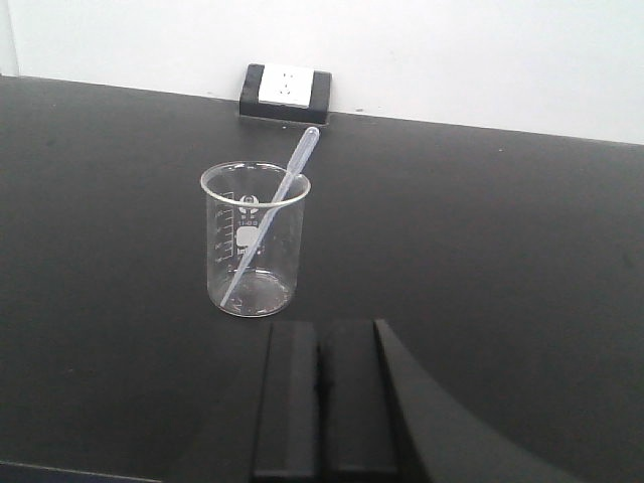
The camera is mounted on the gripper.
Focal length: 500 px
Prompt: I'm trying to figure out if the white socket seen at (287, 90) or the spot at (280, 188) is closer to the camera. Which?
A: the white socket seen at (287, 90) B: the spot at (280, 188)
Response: B

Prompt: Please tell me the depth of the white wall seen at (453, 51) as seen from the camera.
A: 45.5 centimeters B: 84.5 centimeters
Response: B

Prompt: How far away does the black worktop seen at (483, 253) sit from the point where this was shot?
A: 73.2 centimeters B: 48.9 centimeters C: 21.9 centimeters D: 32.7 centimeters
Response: B

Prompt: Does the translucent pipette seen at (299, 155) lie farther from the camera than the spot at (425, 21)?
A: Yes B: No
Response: B

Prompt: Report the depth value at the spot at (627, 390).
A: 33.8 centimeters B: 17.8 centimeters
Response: A

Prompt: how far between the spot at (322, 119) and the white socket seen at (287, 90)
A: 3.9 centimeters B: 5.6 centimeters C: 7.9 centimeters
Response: C

